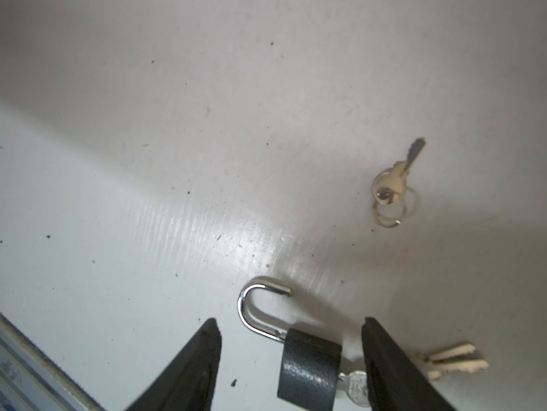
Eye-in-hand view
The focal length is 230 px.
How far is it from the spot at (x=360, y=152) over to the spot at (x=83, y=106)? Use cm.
The distance from the spot at (x=360, y=152) to the spot at (x=83, y=106) is 18.2 cm.

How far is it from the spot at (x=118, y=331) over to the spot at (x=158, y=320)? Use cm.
The distance from the spot at (x=118, y=331) to the spot at (x=158, y=320) is 3.9 cm.

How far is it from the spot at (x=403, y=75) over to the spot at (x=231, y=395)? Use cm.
The distance from the spot at (x=403, y=75) to the spot at (x=231, y=395) is 18.5 cm.

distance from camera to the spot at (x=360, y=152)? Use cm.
The range from the camera to the spot at (x=360, y=152) is 10.2 cm.

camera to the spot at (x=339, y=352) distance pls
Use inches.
From the lens, the spot at (x=339, y=352) is about 4.4 in away.

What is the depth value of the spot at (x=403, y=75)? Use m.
The spot at (x=403, y=75) lies at roughly 0.093 m from the camera.

